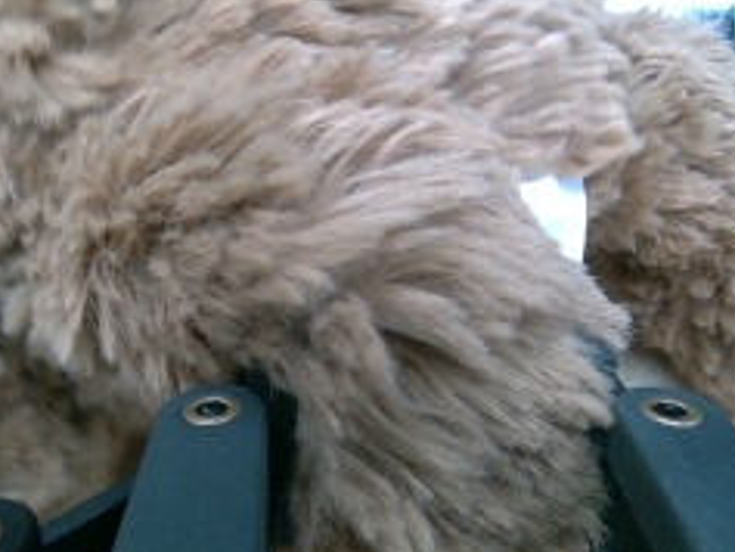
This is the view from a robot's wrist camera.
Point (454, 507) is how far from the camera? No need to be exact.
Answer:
0.07 metres.
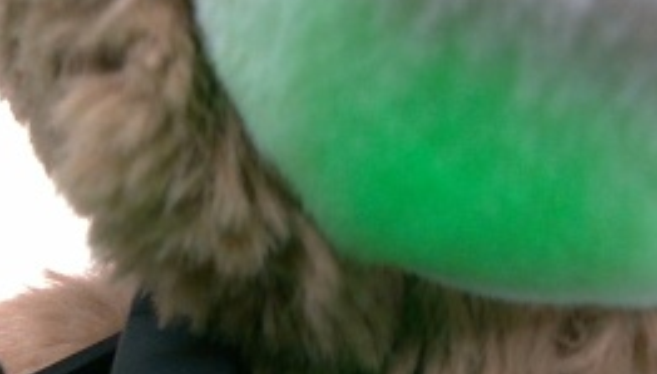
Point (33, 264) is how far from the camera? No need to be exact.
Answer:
0.23 metres.
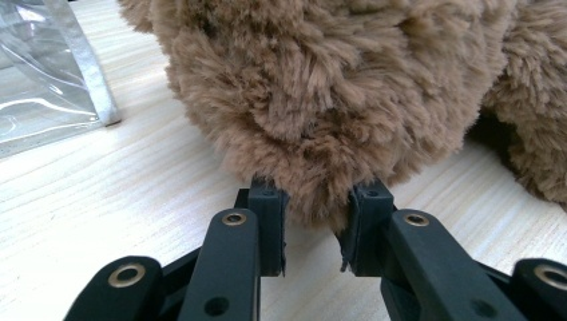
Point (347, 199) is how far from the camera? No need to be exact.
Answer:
0.09 metres.
